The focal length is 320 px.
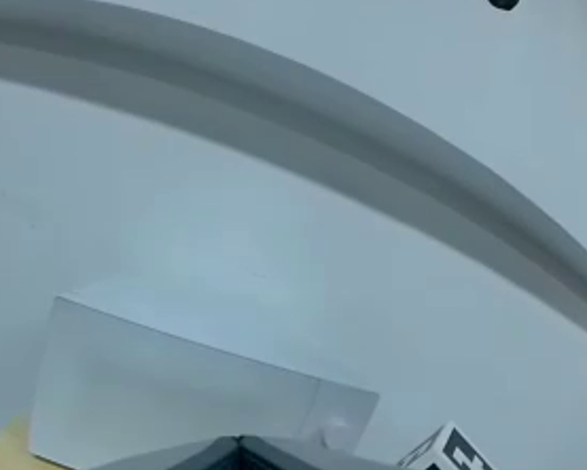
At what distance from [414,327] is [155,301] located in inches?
25.11

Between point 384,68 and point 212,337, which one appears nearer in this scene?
point 212,337

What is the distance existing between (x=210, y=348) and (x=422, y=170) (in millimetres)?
702

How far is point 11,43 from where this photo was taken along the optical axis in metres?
0.568

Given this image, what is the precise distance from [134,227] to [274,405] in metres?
0.478

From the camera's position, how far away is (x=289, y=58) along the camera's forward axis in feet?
1.914

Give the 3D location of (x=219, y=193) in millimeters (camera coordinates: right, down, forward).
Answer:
(-159, -93, 688)

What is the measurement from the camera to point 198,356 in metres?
0.354

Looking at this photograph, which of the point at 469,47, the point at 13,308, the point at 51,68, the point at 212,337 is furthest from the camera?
the point at 469,47

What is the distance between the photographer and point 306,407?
1.273 ft

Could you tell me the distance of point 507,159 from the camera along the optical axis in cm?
71.9

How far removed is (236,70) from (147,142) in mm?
251

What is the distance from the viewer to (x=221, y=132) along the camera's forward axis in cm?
69.6

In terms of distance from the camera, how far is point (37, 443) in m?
0.285

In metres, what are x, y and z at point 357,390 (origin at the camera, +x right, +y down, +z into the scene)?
(0.093, 0.209, 0.409)

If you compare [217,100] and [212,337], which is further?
[217,100]

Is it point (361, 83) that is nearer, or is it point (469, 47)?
point (361, 83)

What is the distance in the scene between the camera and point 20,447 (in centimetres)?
29.3

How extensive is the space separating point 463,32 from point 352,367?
853 millimetres

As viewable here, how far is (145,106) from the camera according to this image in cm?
65.4

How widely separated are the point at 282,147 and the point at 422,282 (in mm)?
481

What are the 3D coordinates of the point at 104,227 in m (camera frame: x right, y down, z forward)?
(-0.404, -0.026, 0.617)

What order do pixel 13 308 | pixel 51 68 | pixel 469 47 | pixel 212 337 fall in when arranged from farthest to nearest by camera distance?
1. pixel 469 47
2. pixel 51 68
3. pixel 13 308
4. pixel 212 337
